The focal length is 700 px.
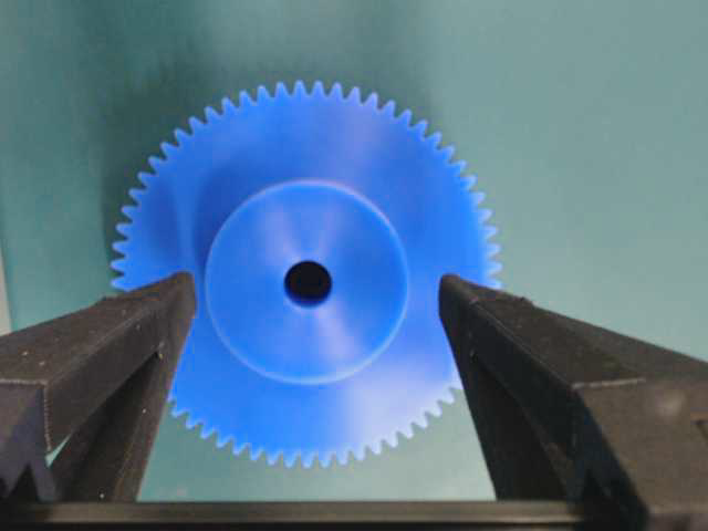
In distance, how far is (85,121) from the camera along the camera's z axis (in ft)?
0.588

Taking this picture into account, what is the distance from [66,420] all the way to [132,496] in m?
0.035

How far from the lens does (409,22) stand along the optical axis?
180 mm

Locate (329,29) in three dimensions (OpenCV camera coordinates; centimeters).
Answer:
(-0.3, -5.9, 17.9)

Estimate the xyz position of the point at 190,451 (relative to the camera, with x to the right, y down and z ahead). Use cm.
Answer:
(-4.1, 5.3, 19.3)

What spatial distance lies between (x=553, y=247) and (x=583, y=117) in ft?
0.113

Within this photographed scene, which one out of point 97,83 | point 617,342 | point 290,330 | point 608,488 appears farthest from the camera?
point 97,83

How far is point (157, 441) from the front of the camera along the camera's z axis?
19.3 cm

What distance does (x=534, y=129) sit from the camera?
0.182m

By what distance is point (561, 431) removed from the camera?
10.0cm

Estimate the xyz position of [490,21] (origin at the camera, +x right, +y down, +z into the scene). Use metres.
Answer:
(0.038, -0.061, 0.180)

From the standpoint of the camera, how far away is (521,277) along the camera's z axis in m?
0.185

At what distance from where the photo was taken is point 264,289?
0.147 metres

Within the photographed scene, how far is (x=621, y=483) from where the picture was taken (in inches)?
3.36

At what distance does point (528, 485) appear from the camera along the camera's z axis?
124mm

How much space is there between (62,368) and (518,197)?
0.123m

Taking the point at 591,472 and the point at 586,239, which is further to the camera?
the point at 586,239

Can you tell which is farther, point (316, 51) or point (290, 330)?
point (316, 51)

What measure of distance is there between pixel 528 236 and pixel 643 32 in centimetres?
6.1

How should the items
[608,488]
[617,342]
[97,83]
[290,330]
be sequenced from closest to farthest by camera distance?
1. [608,488]
2. [617,342]
3. [290,330]
4. [97,83]

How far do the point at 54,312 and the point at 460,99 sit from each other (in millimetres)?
118

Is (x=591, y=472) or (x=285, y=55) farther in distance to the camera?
(x=285, y=55)

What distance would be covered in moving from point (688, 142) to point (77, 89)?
15.8 centimetres
